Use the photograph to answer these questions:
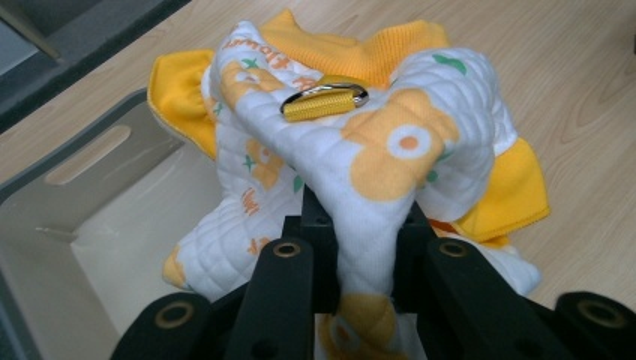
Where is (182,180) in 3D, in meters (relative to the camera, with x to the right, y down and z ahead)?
(-0.144, 0.000, 0.345)

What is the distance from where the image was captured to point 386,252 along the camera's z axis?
0.078m

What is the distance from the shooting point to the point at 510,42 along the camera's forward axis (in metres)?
0.376

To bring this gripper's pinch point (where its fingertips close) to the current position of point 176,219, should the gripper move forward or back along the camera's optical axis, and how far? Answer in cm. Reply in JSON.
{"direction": "forward", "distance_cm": 21.7}

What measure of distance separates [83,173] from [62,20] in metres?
1.388

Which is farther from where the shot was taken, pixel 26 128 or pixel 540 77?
pixel 26 128

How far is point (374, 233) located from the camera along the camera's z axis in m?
0.077

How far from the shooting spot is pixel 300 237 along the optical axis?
0.260 feet

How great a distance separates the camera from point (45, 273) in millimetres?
276

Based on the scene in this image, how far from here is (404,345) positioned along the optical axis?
0.084 m

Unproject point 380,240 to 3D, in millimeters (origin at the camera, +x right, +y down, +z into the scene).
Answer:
(15, 14, 77)

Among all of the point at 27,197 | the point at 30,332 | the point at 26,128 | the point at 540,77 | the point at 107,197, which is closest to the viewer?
the point at 30,332

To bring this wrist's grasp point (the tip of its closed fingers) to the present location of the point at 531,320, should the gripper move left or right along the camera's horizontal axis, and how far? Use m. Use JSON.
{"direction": "right", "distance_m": 0.024}

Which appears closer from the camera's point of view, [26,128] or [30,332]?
[30,332]

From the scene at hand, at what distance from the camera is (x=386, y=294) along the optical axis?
81 mm

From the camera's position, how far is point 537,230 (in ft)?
0.993

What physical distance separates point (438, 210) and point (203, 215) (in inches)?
10.59

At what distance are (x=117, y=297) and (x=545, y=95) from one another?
19.04 inches

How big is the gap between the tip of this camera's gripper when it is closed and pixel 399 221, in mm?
36

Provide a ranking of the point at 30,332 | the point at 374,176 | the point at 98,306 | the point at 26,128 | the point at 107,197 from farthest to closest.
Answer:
the point at 26,128, the point at 107,197, the point at 98,306, the point at 30,332, the point at 374,176

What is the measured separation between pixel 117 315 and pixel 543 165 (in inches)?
17.17

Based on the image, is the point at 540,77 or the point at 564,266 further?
the point at 540,77

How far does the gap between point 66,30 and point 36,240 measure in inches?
53.26

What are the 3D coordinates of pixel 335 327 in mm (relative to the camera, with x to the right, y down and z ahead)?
(5, 40, 87)

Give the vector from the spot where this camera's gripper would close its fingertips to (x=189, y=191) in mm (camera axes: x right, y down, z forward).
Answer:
(-144, 4, 227)

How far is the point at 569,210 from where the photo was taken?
307 mm

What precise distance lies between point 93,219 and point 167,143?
0.109 m
